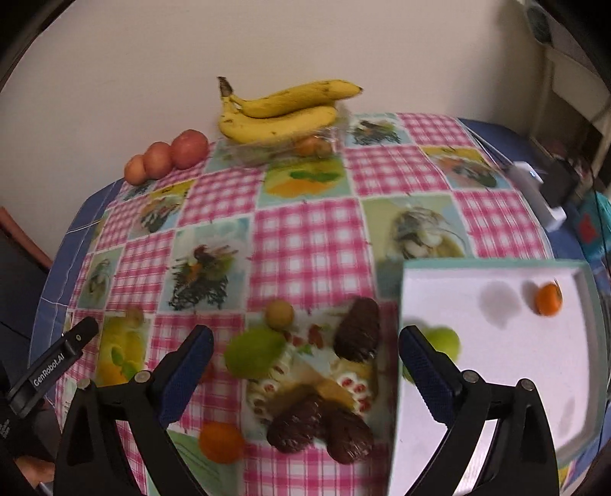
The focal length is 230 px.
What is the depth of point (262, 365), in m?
0.160
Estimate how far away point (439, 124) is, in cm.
32.0
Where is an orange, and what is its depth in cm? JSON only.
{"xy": [221, 443], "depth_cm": 12.7}
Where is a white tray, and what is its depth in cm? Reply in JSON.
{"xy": [482, 298], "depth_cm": 17.1}
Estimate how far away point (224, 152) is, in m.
0.383
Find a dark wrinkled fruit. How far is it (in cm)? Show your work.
Location: (357, 336)
Edge pixels: (339, 323), (379, 335)
Apparent size = sqrt((379 - 339)**2 + (335 - 323)**2) = 42 px
Real size ~ 3.0 cm
Distance from the camera = focal length * real size / apparent size = 230 * 3.0 / 42 = 16.4 cm
